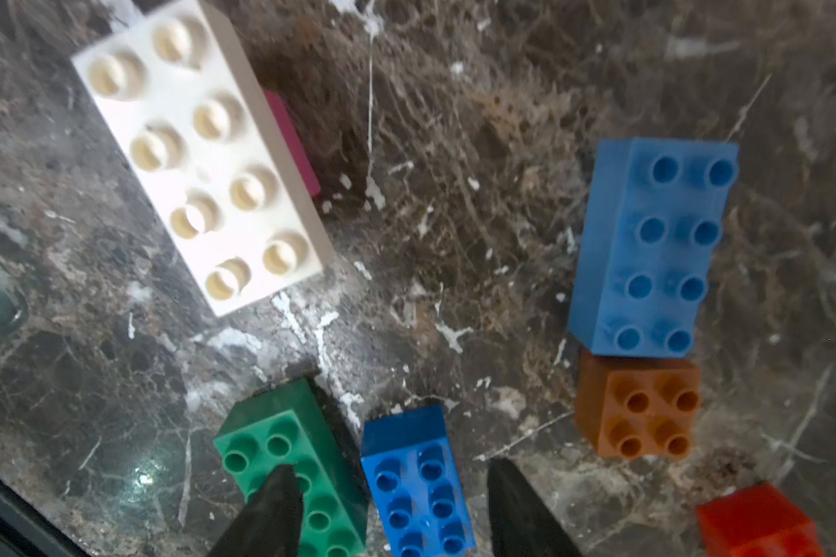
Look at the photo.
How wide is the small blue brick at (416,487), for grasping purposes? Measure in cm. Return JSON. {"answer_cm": 3.1}
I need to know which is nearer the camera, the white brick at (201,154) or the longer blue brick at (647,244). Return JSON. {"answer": "white brick"}
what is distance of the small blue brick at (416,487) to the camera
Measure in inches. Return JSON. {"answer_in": 5.5}
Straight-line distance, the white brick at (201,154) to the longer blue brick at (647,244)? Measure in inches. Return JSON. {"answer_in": 4.8}
